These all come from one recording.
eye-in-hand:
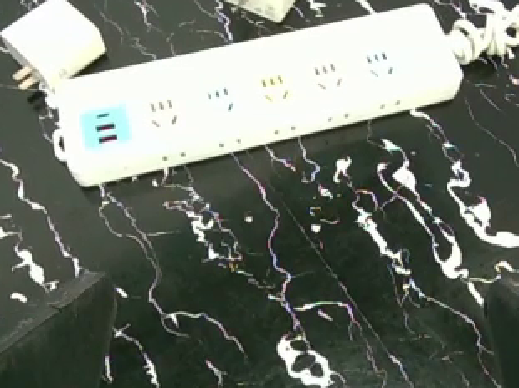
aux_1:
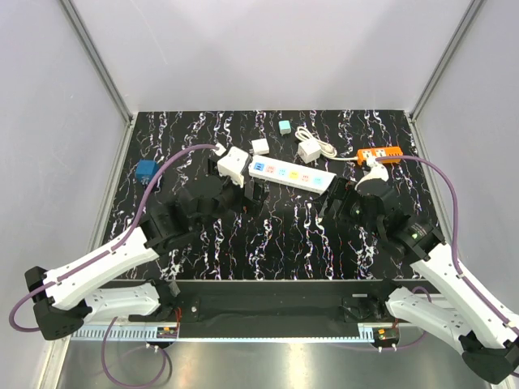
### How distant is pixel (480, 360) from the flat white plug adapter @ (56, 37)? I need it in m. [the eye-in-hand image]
0.390 meters

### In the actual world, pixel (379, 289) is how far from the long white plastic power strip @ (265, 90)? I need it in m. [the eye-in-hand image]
0.168 meters

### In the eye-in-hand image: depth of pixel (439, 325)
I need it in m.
0.439 meters

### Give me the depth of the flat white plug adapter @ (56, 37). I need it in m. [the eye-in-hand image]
0.511 meters

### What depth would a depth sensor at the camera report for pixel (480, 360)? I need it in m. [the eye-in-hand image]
0.428 meters

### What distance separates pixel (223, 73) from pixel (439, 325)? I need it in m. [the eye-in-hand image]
0.242 meters

